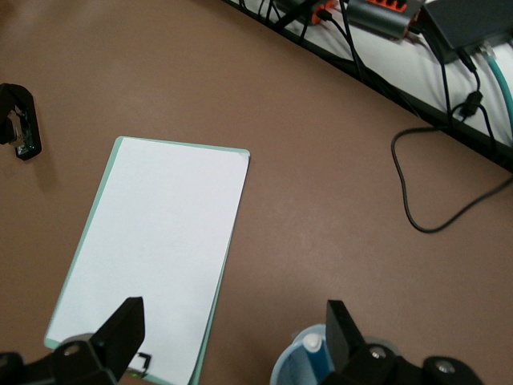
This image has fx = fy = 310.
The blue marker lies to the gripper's right.
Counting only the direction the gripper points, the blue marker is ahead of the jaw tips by 7.3 cm.
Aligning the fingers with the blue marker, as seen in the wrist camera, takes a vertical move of 6.6 cm down.
